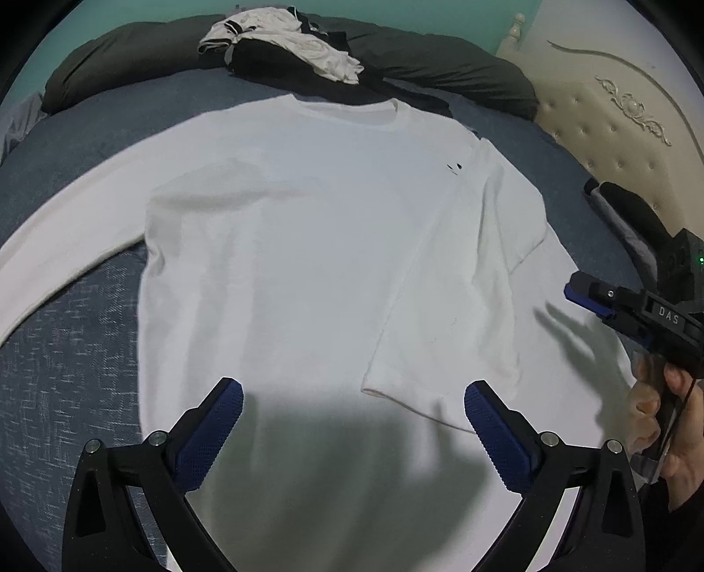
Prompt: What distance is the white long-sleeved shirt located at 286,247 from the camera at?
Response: Approximately 18.1 cm.

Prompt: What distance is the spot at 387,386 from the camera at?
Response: Approximately 15.1 cm.

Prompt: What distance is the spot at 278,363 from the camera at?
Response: Approximately 14.3 cm.

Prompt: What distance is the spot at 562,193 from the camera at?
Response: Approximately 45.7 cm.

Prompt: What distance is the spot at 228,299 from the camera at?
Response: Approximately 15.1 cm.

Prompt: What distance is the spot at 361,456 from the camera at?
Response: Approximately 12.9 cm.

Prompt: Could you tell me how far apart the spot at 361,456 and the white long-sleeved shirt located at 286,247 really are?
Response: Approximately 14.1 cm.

